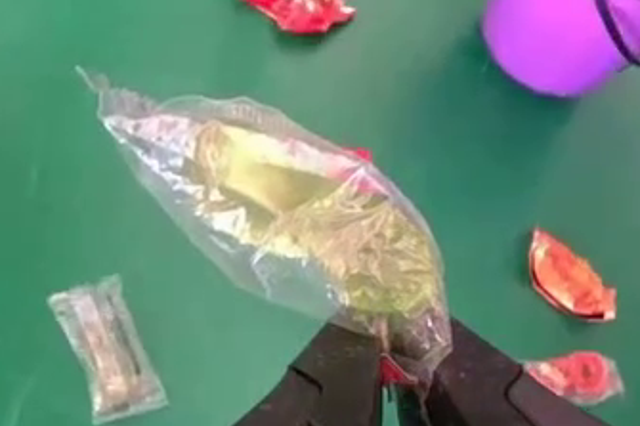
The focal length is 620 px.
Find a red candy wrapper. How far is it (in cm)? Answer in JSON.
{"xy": [566, 281], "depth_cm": 41.9}
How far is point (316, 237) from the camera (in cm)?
10.4
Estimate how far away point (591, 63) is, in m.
0.44
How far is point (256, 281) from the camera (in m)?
0.11
